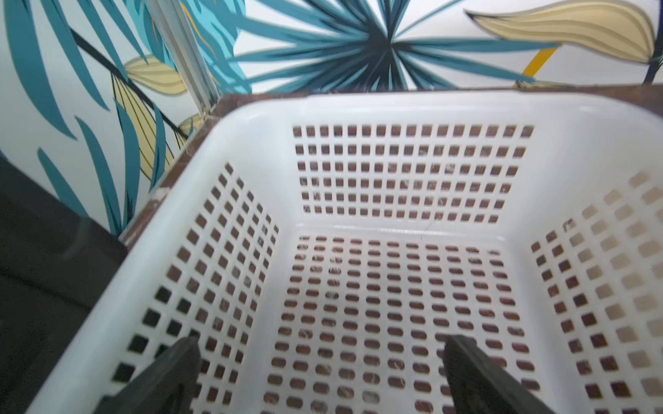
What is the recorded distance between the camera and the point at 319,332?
0.19 meters

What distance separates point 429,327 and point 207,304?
150 mm

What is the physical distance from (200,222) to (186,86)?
14.89 inches

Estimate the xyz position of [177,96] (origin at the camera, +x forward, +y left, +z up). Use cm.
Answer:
(40.7, 25.3, 17.0)

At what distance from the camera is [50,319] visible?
3.55 inches

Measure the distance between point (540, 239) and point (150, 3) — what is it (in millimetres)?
516

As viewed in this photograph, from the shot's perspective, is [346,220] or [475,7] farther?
[475,7]

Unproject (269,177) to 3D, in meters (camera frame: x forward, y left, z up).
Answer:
(0.210, 0.052, 0.023)

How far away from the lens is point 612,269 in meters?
0.15

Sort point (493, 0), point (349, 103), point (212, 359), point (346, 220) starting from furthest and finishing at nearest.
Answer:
point (493, 0) > point (346, 220) > point (349, 103) > point (212, 359)

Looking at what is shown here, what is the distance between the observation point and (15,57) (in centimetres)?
21.5

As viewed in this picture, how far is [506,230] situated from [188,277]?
238 mm

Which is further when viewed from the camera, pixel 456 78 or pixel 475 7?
pixel 456 78

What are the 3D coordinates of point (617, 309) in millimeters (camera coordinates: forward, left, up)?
(145, -152, -51)

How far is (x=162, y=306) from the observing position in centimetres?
12.6

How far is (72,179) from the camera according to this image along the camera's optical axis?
0.869 ft

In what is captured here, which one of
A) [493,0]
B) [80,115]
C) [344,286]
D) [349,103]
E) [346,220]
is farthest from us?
[493,0]

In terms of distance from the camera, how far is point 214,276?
0.534ft

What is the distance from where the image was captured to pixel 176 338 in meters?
0.13

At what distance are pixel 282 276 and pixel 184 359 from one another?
5.34 inches

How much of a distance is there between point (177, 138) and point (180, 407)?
423 millimetres

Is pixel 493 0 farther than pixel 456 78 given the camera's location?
No

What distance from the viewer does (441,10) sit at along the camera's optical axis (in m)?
0.33
